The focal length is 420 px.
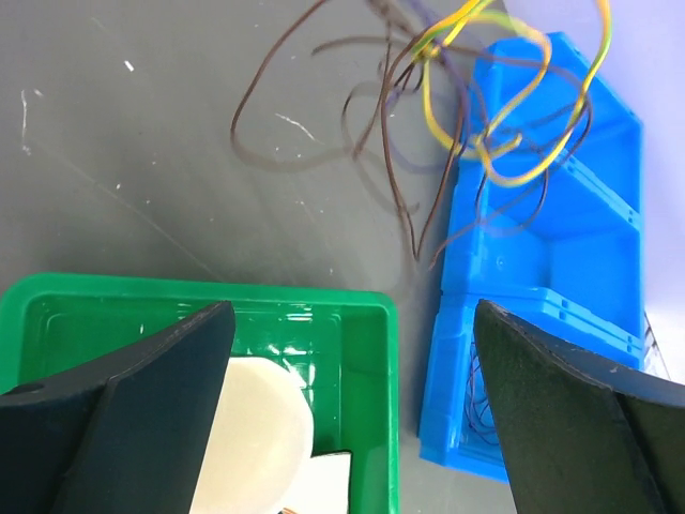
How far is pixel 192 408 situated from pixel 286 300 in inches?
6.49

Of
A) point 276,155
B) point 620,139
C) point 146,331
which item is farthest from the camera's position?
point 620,139

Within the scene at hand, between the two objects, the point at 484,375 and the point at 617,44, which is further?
the point at 617,44

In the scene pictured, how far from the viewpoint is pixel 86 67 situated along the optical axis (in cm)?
28.3

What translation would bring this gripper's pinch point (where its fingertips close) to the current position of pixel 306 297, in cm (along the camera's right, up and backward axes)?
(-2.9, -0.8, -13.8)

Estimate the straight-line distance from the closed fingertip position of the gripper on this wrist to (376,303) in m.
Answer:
0.17

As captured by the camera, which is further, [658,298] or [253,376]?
[658,298]

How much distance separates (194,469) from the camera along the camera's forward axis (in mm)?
115

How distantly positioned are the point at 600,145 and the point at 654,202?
0.495 ft

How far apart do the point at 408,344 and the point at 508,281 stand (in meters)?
0.18

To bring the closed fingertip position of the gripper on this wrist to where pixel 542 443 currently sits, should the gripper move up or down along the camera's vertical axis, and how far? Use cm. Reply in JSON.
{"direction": "down", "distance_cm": 2.3}

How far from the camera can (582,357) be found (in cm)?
9.3

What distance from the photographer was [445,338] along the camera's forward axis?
39.6 centimetres

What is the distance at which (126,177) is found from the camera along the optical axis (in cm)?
28.8

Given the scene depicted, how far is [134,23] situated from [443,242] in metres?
0.34

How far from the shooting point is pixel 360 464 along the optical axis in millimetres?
333

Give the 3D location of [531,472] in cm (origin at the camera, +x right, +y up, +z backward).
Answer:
(4.5, -5.2, -10.1)

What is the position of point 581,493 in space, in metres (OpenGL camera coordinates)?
(0.045, -0.045, -0.079)

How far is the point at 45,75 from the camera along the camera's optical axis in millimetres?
269

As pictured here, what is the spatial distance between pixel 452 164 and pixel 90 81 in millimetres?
362

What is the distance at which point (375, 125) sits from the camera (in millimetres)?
428

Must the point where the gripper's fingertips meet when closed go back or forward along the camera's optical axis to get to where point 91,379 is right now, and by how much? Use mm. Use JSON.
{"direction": "back", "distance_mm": 70}

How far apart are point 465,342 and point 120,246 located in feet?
0.96

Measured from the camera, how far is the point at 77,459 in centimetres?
6.7

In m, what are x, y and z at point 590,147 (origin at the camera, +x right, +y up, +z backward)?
(0.345, 0.157, -0.590)

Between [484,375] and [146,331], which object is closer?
[484,375]

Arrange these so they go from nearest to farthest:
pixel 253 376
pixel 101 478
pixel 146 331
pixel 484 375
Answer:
pixel 101 478 < pixel 484 375 < pixel 253 376 < pixel 146 331
